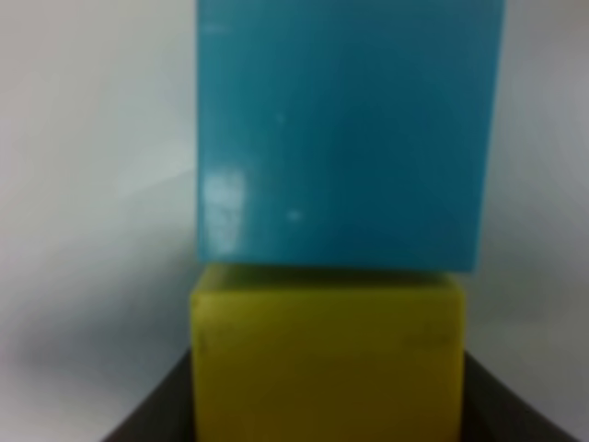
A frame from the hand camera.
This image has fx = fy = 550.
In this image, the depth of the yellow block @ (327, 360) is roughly 0.084 m.
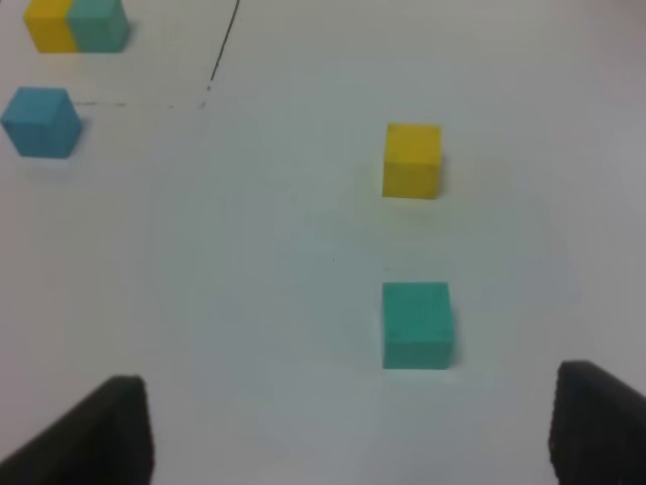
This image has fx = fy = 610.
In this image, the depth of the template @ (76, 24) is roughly 0.574 m.
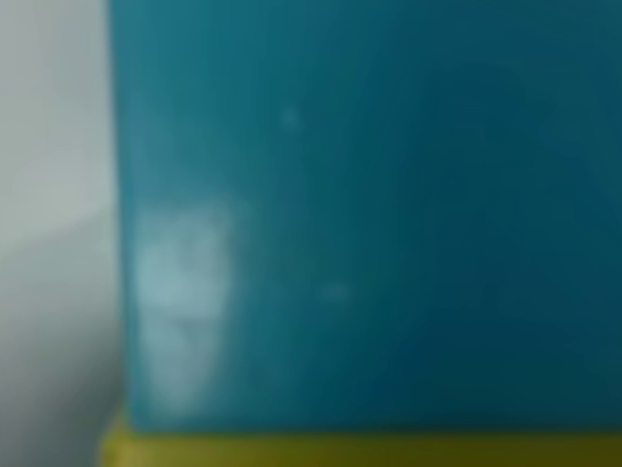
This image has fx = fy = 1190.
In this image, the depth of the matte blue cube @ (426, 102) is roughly 0.083 m.
